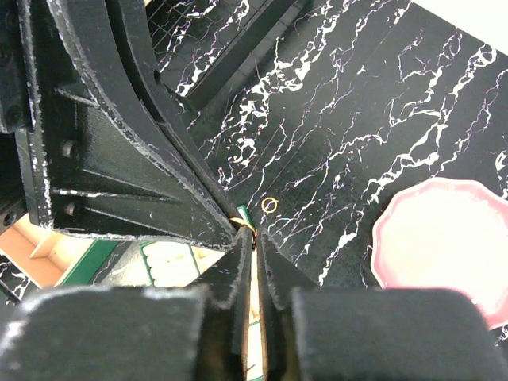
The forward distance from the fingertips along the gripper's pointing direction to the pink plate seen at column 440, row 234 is 13.6 cm.
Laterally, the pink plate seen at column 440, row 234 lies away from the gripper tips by 24.1 cm right.
